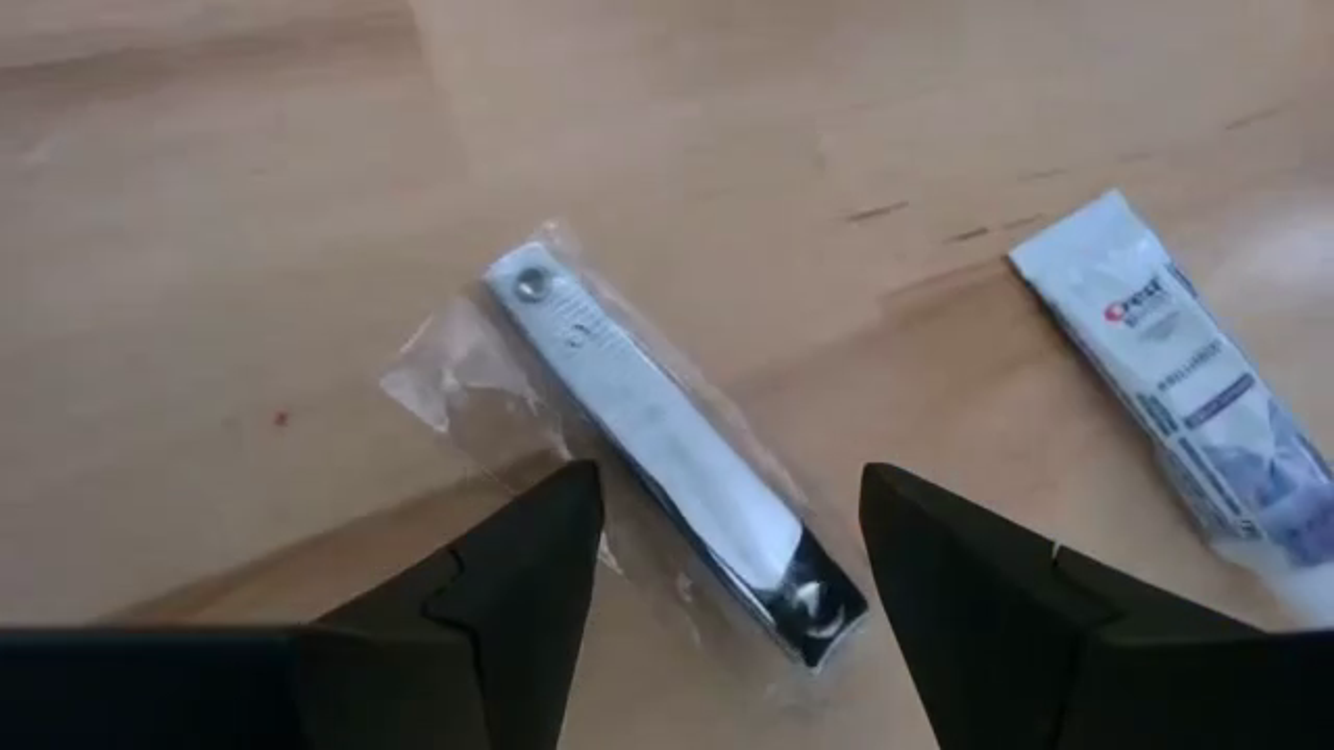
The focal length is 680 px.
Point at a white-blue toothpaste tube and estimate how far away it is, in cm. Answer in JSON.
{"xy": [1189, 396], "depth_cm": 13.1}
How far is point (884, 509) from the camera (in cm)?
9.6
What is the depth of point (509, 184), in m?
0.113
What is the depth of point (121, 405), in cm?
9.5
